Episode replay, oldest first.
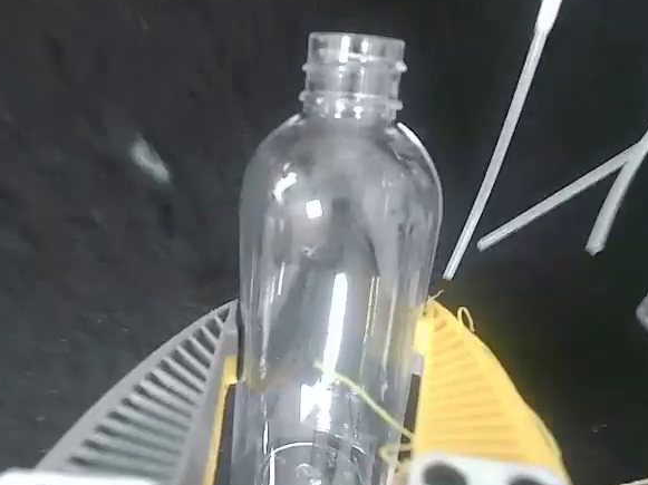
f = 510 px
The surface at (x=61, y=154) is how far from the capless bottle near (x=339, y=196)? 10.2 cm
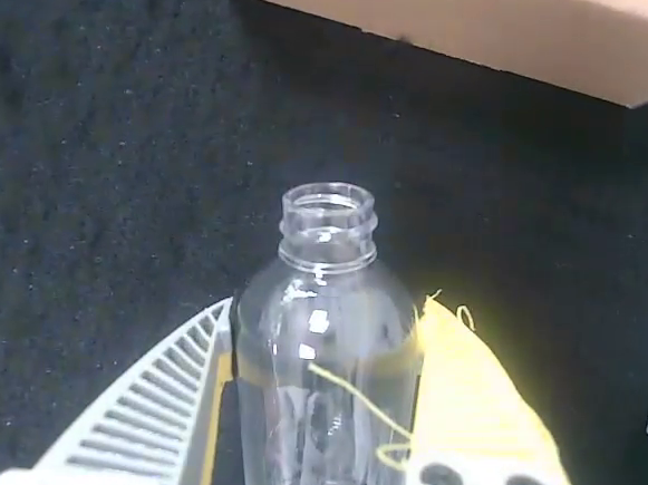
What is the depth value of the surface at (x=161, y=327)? 17.5 cm
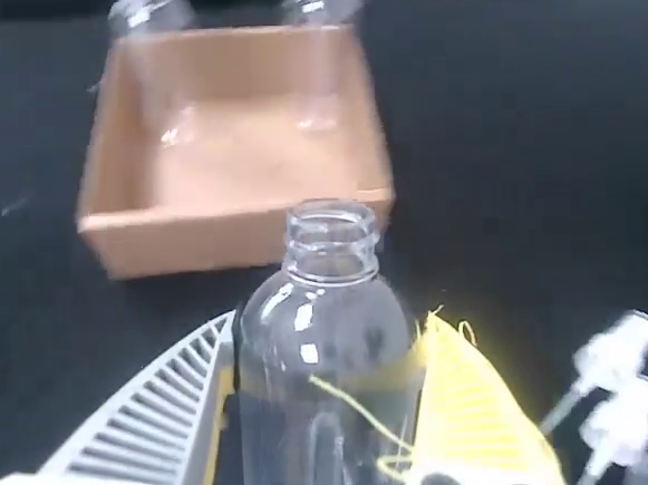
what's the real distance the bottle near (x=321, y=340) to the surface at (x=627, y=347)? 23.3 cm
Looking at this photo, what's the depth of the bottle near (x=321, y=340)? 10.9 cm
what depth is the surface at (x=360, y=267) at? 11.3 cm
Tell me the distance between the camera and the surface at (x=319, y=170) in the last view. 35.1 cm
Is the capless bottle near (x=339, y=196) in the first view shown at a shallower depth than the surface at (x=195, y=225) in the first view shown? yes
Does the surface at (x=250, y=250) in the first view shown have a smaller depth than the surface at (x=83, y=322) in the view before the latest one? yes
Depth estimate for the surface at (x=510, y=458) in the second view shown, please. 8.1 cm
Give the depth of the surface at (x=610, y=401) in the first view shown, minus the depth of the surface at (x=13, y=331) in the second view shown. 2.6 cm
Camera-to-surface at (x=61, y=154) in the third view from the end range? 16.1 cm
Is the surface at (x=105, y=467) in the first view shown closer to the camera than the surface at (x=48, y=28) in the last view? yes
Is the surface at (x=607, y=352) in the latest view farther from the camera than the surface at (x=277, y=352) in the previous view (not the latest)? yes
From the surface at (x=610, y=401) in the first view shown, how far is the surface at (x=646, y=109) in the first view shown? 10.9 cm
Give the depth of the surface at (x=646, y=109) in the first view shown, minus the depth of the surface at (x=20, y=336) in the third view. -12.0 cm
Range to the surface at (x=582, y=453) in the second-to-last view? 18.5 cm
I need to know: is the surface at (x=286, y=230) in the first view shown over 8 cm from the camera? yes
